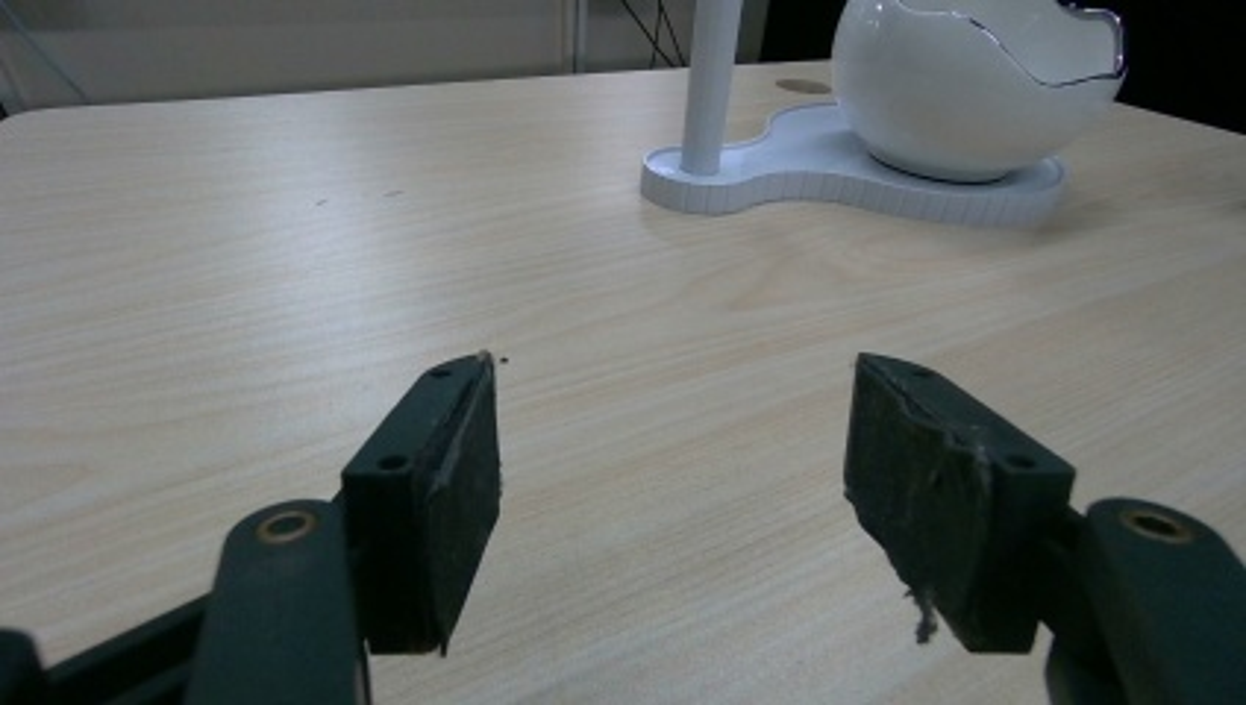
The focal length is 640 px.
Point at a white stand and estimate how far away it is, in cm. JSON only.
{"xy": [806, 163], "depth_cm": 33.8}
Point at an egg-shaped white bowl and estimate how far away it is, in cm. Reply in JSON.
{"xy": [971, 80], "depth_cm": 27.9}
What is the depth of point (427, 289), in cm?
24.2
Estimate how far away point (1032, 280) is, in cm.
27.6
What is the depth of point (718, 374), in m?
0.210
